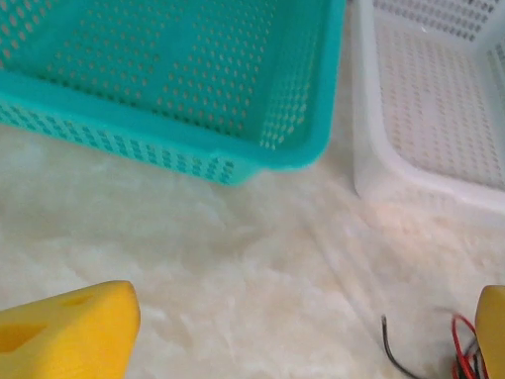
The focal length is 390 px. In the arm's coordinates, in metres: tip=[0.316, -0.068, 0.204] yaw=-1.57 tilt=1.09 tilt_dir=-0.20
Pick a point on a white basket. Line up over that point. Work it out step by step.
White basket: pixel (485, 126)
Spot straight below the gripper: (195, 377)
Offset right in the picture ≈ 0.293 m
Offset up in the picture ≈ 0.274 m
Picture right, in the arm's axes = (cos(yaw), sin(yaw)) = (cos(-1.57), sin(-1.57)) = (0.001, -1.000)
Picture up, in the arm's axes = (-sin(yaw), cos(yaw)) = (1.000, 0.001)
Move = offset right × picture right + offset up × picture up = 0.293 × (0.001, -1.000) + 0.274 × (1.000, 0.001) = (0.274, -0.293) m
Goal = tip + move = (0.316, -0.068) + (0.274, -0.293) = (0.590, -0.361) m
Distance to move = √(0.274² + (-0.293)²) = 0.401 m
Lined up to begin with (within 0.02 m)? 0.401 ≥ 0.02, so no
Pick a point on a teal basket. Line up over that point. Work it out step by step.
Teal basket: pixel (173, 45)
Spot straight below the gripper: (195, 377)
Offset right in the picture ≈ -0.067 m
Offset up in the picture ≈ 0.274 m
Picture right, in the arm's axes = (cos(yaw), sin(yaw)) = (cos(-1.57), sin(-1.57)) = (0.001, -1.000)
Picture up, in the arm's axes = (-sin(yaw), cos(yaw)) = (1.000, 0.001)
Move = offset right × picture right + offset up × picture up = -0.067 × (0.001, -1.000) + 0.274 × (1.000, 0.001) = (0.274, 0.067) m
Goal = tip + move = (0.316, -0.068) + (0.274, 0.067) = (0.590, -0.001) m
Distance to move = √(0.274² + 0.067²) = 0.282 m
Lined up to begin with (within 0.02 m)? 0.282 ≥ 0.02, so no
